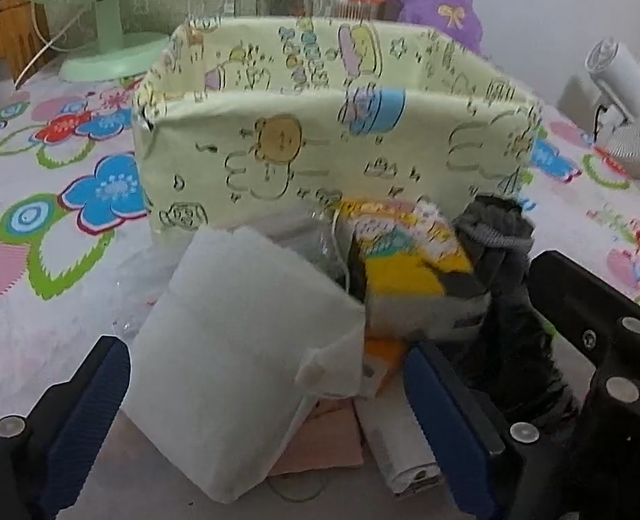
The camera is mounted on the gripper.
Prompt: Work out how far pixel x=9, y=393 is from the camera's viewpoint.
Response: 0.150 m

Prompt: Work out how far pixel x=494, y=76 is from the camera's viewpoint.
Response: 0.213 m

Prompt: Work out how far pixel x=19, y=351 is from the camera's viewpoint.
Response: 0.167 m

